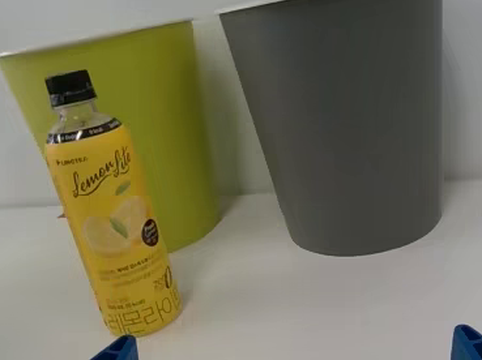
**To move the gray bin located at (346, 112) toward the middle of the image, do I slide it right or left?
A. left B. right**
A.

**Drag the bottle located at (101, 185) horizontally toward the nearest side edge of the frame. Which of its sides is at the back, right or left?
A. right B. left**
A.

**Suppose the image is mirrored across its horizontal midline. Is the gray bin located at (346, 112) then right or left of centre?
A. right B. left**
A.

